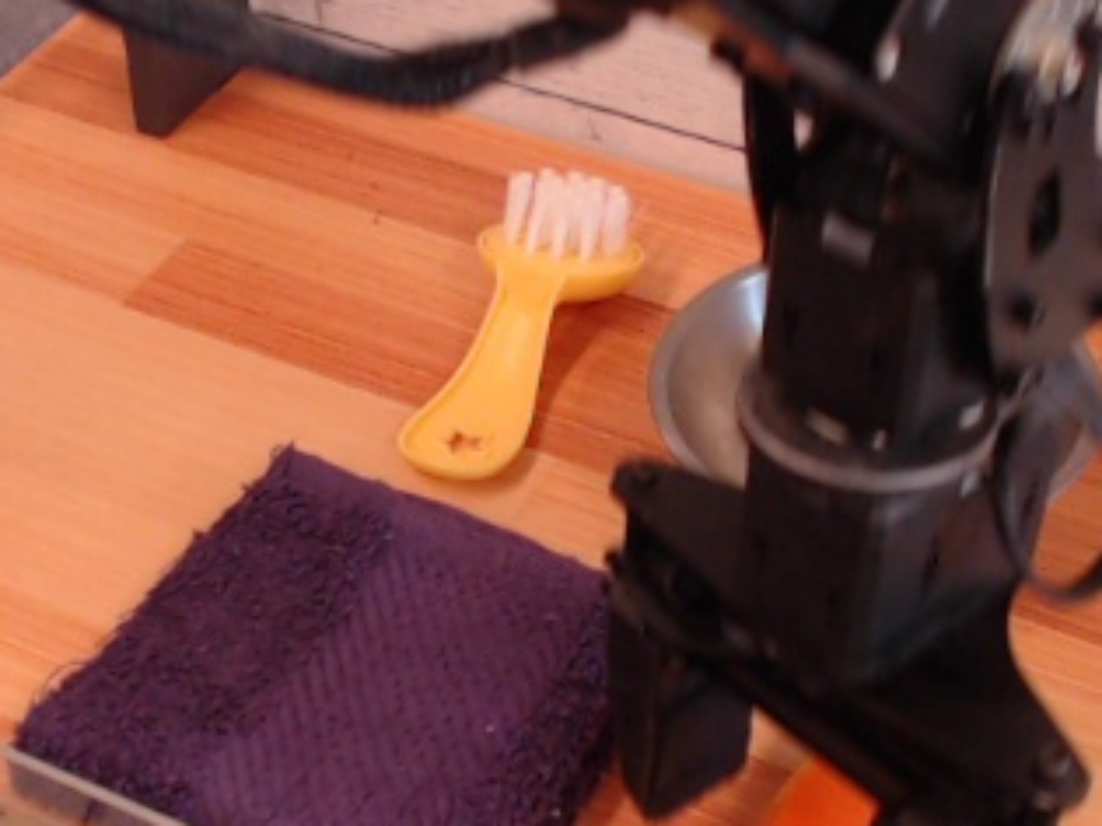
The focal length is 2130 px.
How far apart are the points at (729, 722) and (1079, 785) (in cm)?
9.3
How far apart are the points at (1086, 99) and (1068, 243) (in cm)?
2.4
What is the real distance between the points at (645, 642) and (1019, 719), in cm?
7.1
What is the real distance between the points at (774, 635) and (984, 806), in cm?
4.3
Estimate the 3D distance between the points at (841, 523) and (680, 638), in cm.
6.1
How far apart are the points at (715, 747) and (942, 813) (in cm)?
7.4
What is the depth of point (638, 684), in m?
0.383
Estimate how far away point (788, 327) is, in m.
0.312
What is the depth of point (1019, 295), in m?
0.294
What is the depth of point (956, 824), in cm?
33.6
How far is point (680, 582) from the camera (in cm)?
37.5
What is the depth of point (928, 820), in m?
0.337
